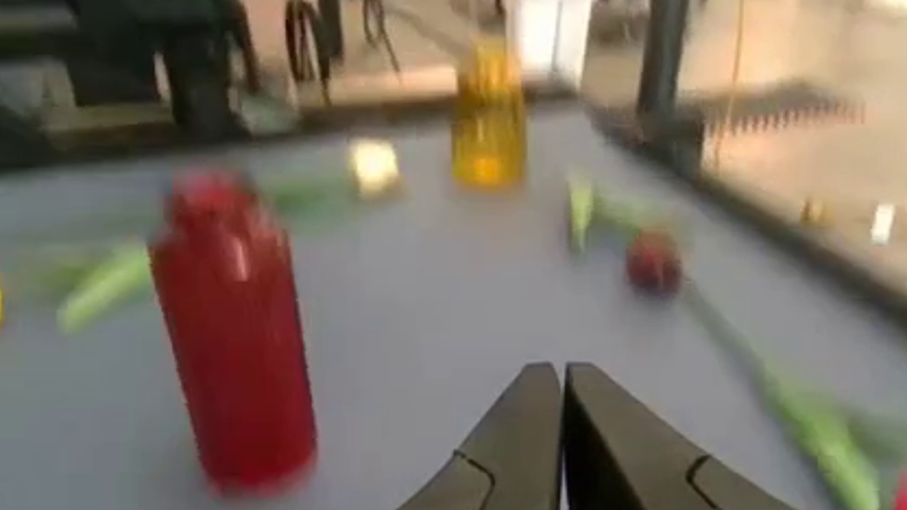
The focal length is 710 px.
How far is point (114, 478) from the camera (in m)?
0.304
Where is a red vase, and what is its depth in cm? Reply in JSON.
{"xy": [221, 253], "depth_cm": 25.2}
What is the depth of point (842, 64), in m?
3.978
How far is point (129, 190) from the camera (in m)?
0.561
